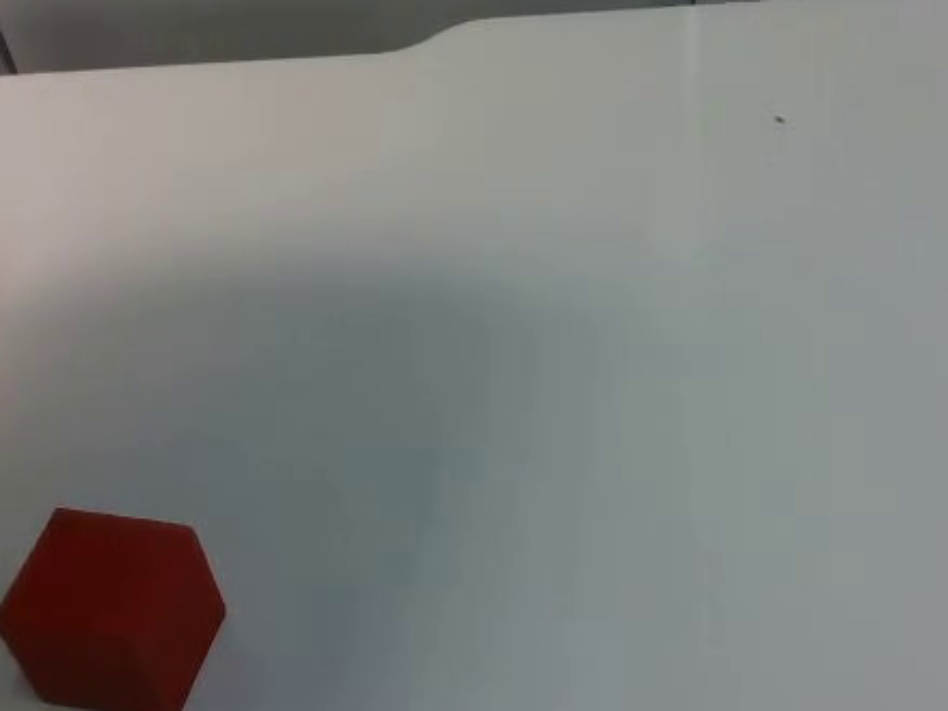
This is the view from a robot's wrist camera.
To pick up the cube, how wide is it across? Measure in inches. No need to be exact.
3

